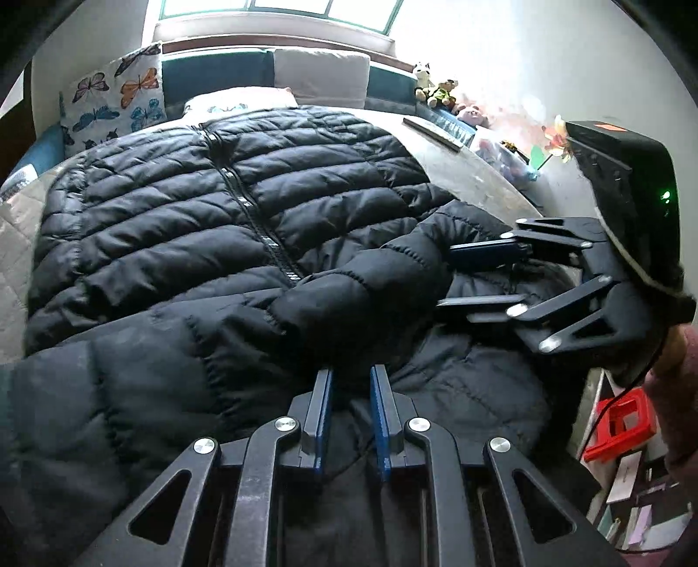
Give me the direct distance from the large black puffer jacket at (209, 218) to the sleeve at (349, 297). Measure in centimeters. A rough figure will do. Digits only.
Answer: 11
Distance, pixel (438, 101) to pixel (361, 124) (centimeters)? A rough figure will do. Digits only.
Answer: 188
how far away is pixel (173, 255) from pixel (396, 152)
Measure in centimeters. A rough figure will do. Digits only.
Answer: 25
